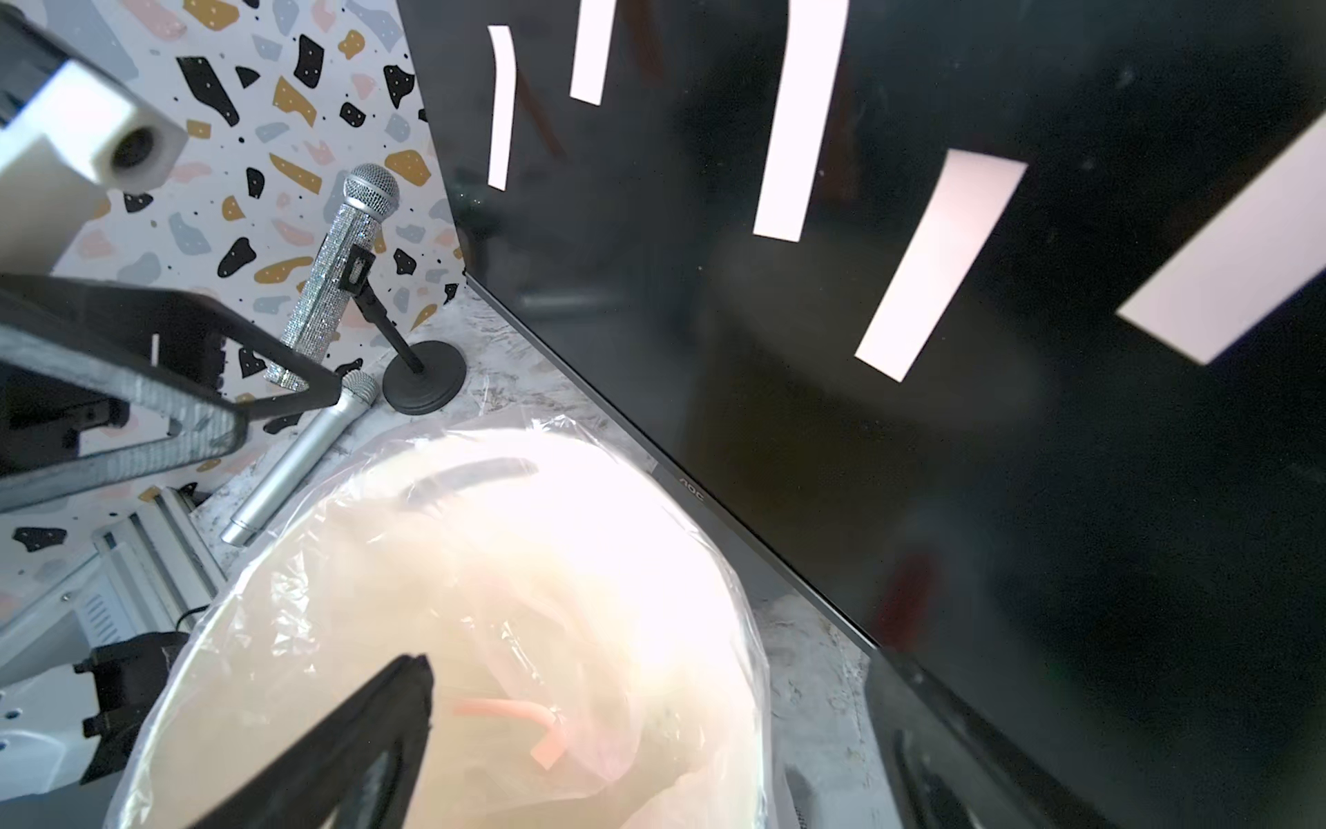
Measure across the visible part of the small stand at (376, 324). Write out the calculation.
Physical size ≈ 19.5 cm
Endpoints: (339, 282), (446, 403)
Size in pixels = √((446 - 339)² + (403 - 282)²) = 162 px
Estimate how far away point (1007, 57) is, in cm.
12.4
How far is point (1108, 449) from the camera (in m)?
0.147
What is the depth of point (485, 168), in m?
0.341
